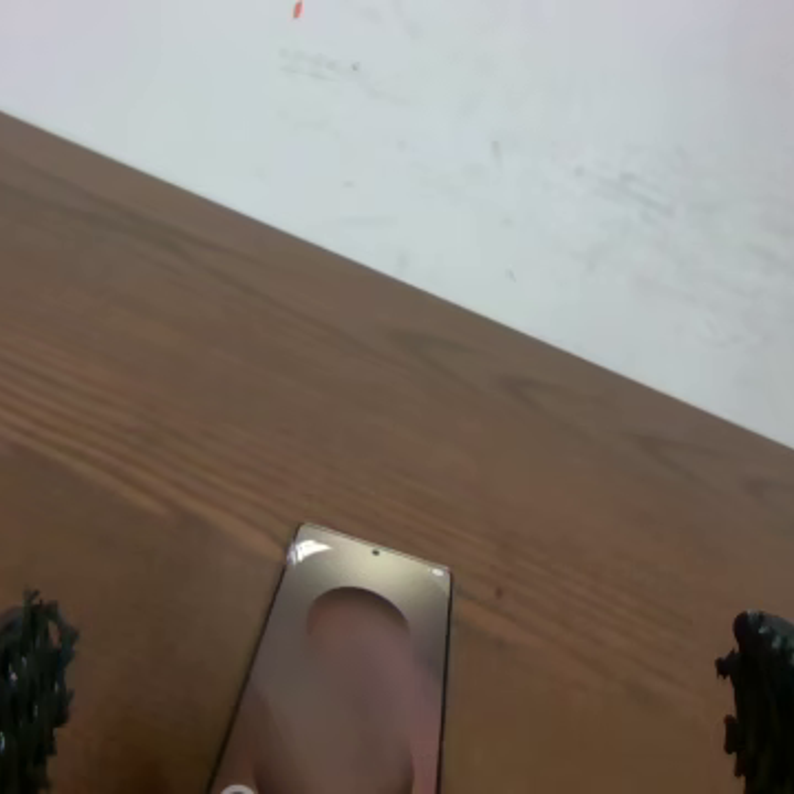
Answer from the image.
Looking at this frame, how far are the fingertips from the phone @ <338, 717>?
18.7 cm
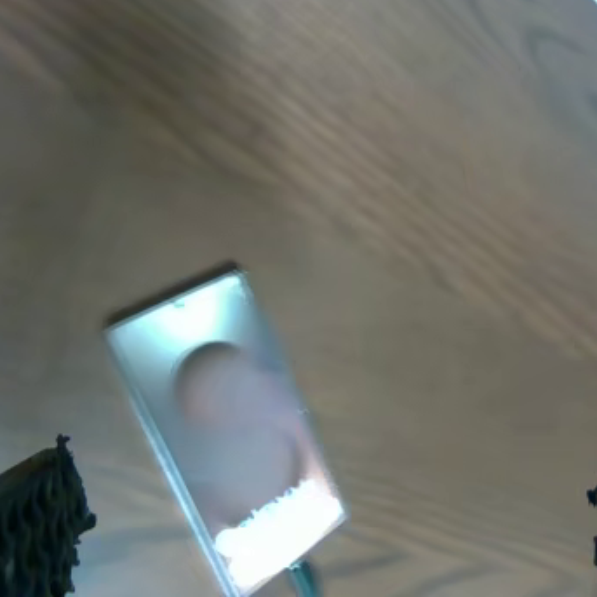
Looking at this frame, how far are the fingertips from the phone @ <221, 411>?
22.0 cm
